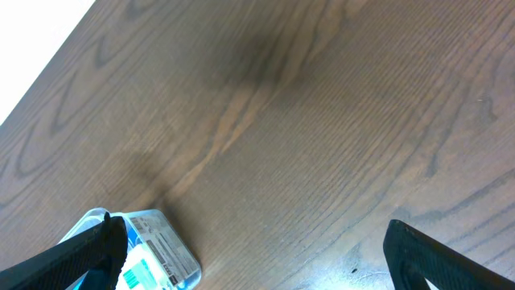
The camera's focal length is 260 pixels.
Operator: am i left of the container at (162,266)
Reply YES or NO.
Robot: NO.
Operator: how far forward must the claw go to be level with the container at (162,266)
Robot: The container at (162,266): 12.4cm.
